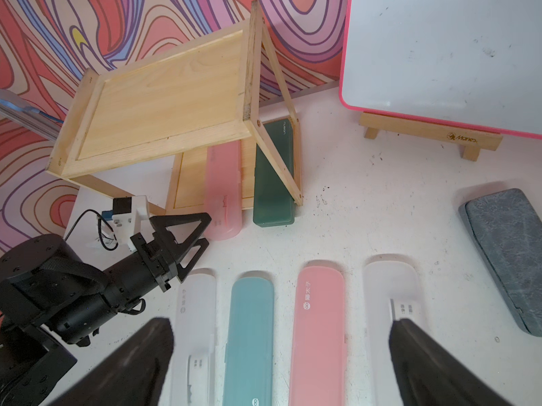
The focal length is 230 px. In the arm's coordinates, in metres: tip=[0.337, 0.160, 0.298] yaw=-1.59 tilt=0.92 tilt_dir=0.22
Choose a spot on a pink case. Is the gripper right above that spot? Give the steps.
Pink case: pixel (319, 356)
Spot straight below the gripper: (339, 318)
Offset right in the picture ≈ -0.032 m
Offset up in the picture ≈ -0.046 m
Picture right, in the arm's axes = (cos(yaw), sin(yaw)) = (cos(-1.59), sin(-1.59)) = (-0.019, -1.000)
Picture up, in the arm's axes = (-sin(yaw), cos(yaw)) = (1.000, -0.019)
Move = offset right * picture right + offset up * picture up = -0.032 * (-0.019, -1.000) + (-0.046) * (1.000, -0.019) = (-0.045, 0.033) m
Target = tip + move = (0.337, 0.160) + (-0.045, 0.033) = (0.292, 0.193) m
Distance to move = sqrt((-0.045)^2 + 0.033^2) = 0.056 m
Lined up (within 0.02 m)? 0.056 >= 0.02, so no
